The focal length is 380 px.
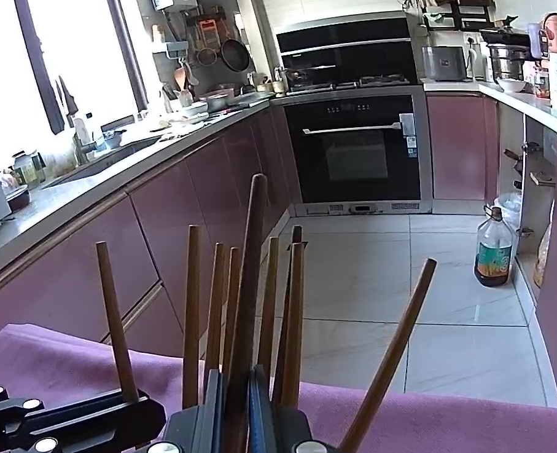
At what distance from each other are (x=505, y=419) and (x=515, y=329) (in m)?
1.27

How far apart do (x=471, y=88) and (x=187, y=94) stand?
1.57 m

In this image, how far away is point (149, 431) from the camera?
124 millimetres

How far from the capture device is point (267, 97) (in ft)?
7.03

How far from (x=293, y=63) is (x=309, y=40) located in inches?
7.61

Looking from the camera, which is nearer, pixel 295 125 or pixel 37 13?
pixel 37 13

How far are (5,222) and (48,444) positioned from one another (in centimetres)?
97.7

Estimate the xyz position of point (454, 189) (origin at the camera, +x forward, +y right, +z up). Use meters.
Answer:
(2.051, 1.038, 0.246)

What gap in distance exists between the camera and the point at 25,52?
1285mm

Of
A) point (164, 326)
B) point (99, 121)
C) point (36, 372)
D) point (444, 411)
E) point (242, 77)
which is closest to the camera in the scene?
point (444, 411)

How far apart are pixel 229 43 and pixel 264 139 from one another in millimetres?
923

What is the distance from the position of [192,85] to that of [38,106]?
100.4 cm

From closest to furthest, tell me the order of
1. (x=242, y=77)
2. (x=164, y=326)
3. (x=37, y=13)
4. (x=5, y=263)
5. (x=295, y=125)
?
(x=5, y=263) → (x=164, y=326) → (x=37, y=13) → (x=295, y=125) → (x=242, y=77)

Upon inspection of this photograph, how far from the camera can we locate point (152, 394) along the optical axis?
30.6cm

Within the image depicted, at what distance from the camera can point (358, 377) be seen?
117.9 cm

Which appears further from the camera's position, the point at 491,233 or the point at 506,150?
the point at 506,150

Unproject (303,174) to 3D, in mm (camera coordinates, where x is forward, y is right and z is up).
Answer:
(2298, 156, 321)

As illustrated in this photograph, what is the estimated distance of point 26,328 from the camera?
44.3cm

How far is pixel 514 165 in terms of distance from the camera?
4.953 feet

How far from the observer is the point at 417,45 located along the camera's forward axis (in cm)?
214.1

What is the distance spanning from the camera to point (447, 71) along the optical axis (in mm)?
1841

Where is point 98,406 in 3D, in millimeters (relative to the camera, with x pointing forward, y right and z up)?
(116, -66, -66)
